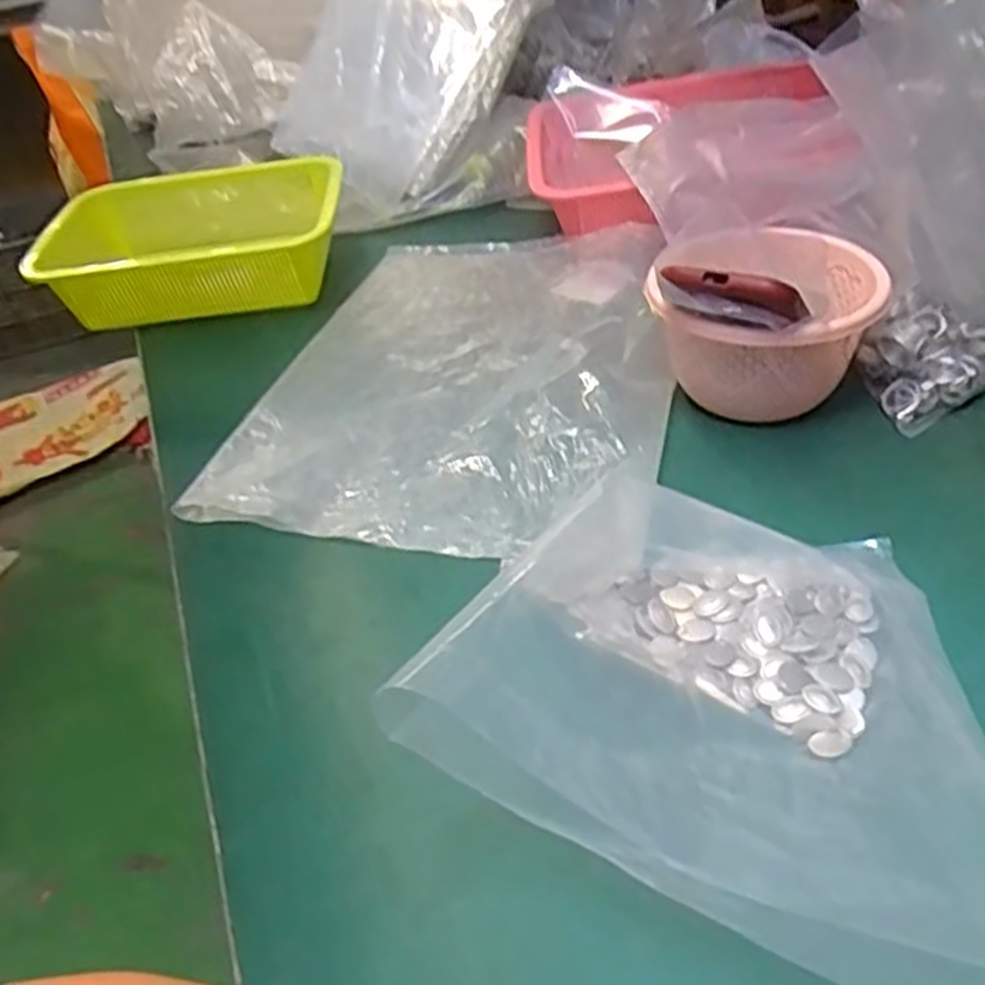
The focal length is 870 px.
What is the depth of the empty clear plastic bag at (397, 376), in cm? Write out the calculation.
Edges: (173, 505), (659, 464)
Real span ≈ 36.9 cm
Span in the image = √((659 − 173)² + (505 − 464)²) = 488 px
Distance = focal length × real span / span in the image = 870 × 36.9 / 488 = 65.8 cm
